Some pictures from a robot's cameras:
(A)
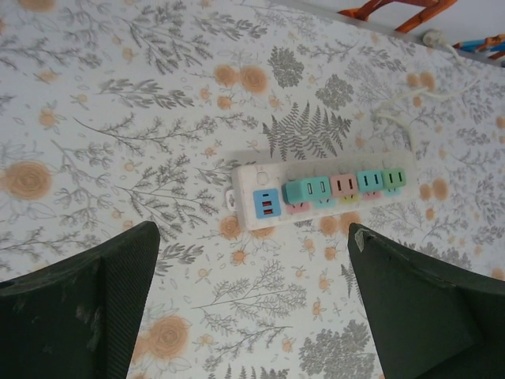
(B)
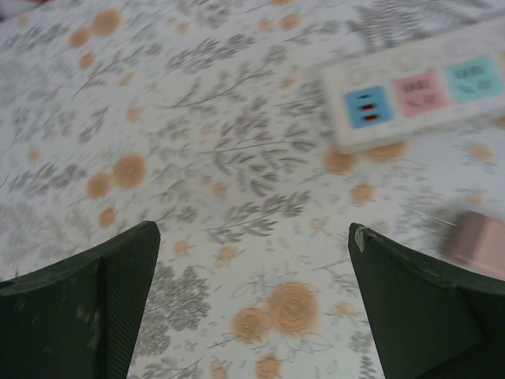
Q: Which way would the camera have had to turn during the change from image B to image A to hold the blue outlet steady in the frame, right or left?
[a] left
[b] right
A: [a] left
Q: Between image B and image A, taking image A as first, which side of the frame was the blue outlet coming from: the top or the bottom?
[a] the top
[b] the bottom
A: [b] the bottom
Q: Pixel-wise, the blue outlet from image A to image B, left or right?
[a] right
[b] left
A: [a] right
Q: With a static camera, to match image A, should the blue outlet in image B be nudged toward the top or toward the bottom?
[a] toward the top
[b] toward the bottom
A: [b] toward the bottom
